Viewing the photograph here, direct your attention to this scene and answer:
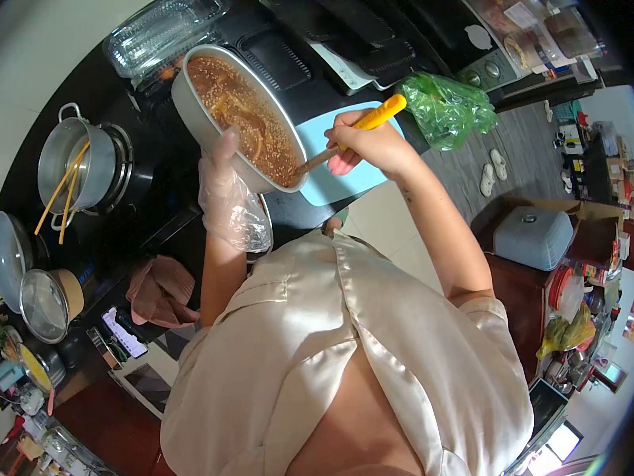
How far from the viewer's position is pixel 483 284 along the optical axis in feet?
0.910

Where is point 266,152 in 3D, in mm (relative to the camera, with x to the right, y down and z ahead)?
(-59, -103, 277)

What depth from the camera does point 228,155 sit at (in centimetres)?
22.4

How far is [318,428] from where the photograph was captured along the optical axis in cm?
14.3

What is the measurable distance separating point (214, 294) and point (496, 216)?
1.963m

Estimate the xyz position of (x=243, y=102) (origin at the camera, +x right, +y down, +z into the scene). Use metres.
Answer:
(-0.083, -0.161, 0.246)

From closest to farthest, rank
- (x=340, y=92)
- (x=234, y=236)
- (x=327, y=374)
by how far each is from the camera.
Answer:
(x=327, y=374) → (x=234, y=236) → (x=340, y=92)

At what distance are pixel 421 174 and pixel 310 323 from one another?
198 millimetres

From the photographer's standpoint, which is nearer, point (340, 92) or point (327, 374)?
point (327, 374)

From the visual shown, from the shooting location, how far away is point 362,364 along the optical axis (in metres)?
0.192

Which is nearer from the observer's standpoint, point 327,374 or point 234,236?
point 327,374

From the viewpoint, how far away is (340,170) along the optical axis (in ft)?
1.009

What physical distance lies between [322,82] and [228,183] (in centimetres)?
39.7

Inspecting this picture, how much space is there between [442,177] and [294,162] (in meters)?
1.519

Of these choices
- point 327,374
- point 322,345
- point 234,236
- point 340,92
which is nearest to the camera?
point 327,374

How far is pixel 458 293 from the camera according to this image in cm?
31.0

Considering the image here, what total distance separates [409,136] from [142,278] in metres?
0.692

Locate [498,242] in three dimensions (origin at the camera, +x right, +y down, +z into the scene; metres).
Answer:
(1.088, 0.017, 1.162)

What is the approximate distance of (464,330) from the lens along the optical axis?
20.7cm

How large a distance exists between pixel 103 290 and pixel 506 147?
2567 millimetres

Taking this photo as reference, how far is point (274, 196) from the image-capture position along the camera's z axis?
0.518m

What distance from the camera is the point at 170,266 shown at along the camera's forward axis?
0.485 m
